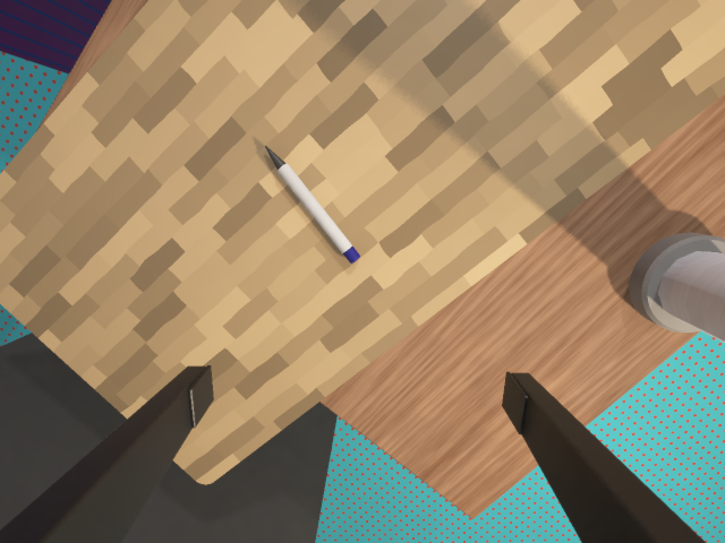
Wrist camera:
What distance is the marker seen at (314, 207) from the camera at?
approx. 13.2 inches
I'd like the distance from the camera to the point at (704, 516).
approx. 50.4 inches
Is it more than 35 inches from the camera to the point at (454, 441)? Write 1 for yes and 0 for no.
0
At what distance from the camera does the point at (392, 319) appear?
approx. 14.6 inches
